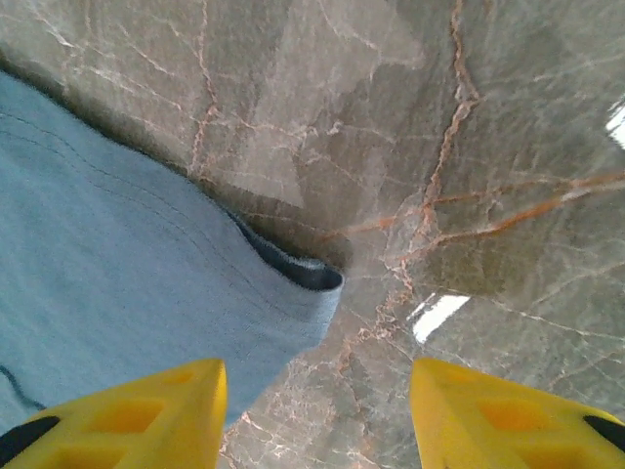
Next: the spot at (154, 47) or the spot at (423, 341), which is closer to the camera?
Answer:
I'd say the spot at (154, 47).
In three-dimensional space, how far apart are the spot at (279, 57) and the spot at (423, 341)?
Answer:
Around 0.084 m.
how far apart the spot at (535, 259) and the spot at (431, 282)
Answer:
Straight line: 0.025 m.
Tell me the distance from the viewpoint to the spot at (171, 372).
Answer:
The camera is 0.082 m from the spot at (171, 372).
Can you tell how far the spot at (431, 282) is from the camera?
Answer:
It's 0.098 m away.
The spot at (403, 177) — depth?
Answer:
Around 0.085 m.
Estimate the true distance between the spot at (171, 372) and the spot at (403, 177).
Answer:
My estimate is 0.067 m.
Along the viewing direction, how far away is the spot at (279, 57)?
Answer:
0.080 m or so.
